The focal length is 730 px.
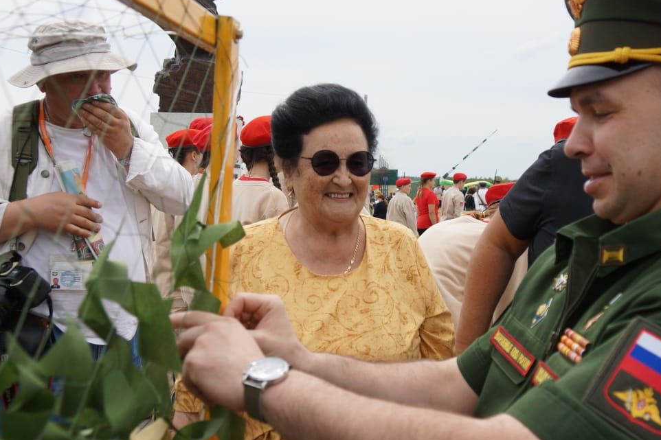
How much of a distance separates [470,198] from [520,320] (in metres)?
14.4

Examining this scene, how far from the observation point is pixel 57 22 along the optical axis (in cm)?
232

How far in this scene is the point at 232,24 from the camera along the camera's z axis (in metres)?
1.75

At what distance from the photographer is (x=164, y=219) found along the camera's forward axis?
153 inches

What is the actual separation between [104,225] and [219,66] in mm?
1386

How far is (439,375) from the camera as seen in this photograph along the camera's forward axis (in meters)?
1.94

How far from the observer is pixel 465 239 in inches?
142

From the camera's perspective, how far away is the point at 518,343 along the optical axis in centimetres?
170

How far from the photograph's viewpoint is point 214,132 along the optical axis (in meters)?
1.72

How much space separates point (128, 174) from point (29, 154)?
0.36 metres

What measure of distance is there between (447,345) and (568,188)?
2.65ft

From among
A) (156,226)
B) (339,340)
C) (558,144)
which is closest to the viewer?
(339,340)

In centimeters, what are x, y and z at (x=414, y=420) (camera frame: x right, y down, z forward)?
(15, 35, 129)

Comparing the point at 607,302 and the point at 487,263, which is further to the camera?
the point at 487,263

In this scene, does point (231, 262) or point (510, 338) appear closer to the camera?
point (510, 338)

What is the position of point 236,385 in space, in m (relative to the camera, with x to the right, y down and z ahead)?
(-0.18, 0.32, 1.44)

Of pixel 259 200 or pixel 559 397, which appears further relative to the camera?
pixel 259 200

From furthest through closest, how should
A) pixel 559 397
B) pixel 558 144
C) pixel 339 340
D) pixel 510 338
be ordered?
1. pixel 558 144
2. pixel 339 340
3. pixel 510 338
4. pixel 559 397

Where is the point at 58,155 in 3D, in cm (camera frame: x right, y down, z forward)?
(-102, -24, 282)

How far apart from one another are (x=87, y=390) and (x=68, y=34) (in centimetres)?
105

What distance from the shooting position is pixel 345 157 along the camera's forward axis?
2.63 metres

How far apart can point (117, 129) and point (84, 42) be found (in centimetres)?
55

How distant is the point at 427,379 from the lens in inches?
76.5
